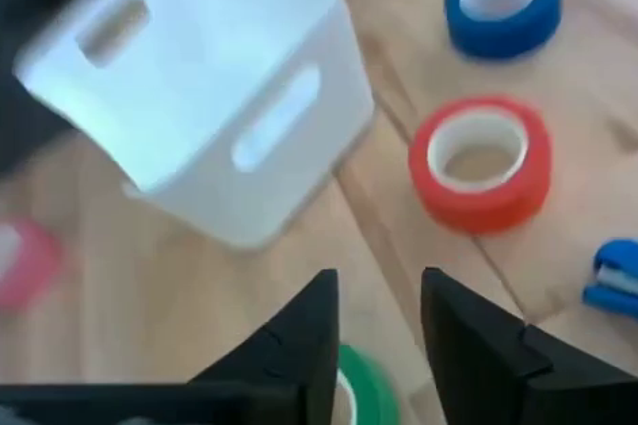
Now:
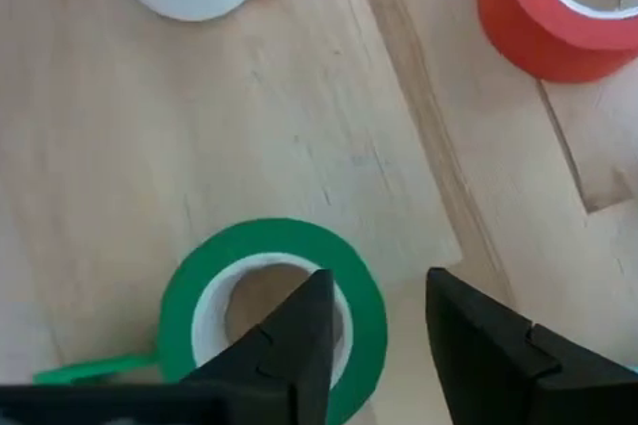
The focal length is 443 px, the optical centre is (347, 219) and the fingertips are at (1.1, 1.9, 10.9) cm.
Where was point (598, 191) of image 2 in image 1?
[536, 308]
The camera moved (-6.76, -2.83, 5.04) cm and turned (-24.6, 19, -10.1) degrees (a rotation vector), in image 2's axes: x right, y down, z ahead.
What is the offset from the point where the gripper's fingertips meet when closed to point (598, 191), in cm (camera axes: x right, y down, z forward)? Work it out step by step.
Same point in image 1: (536, 308)
Lens distortion: small
With the camera's turn undone = (536, 308) rotated by (24.6, -19, 10.1) degrees = (377, 132)
Shift in x = 377 - 598 = -221 px
Pixels from centre = 377 - 347 = 30 px
Depth = (focal length * move right - pixels from centre * move ahead) / shift = (443 * (-6.76) - 30 * 5.04) / (-221) = (-2994.68 - 151.2) / (-221) = -3145.88 / (-221) = 14.2 cm
Right of the camera = (x - centre x) * depth / focal length = (598 - 347) * 14.2 / 443 = 8.0 cm
Down from the camera = (y - centre y) * depth / focal length = (191 - 219) * 14.2 / 443 = -0.9 cm
Offset = (right, down, depth) - fingertips = (8.0, -0.9, 14.2) - (1.1, 1.9, 10.9) = (6.9, -2.8, 3.3) cm
Between the fingers? no
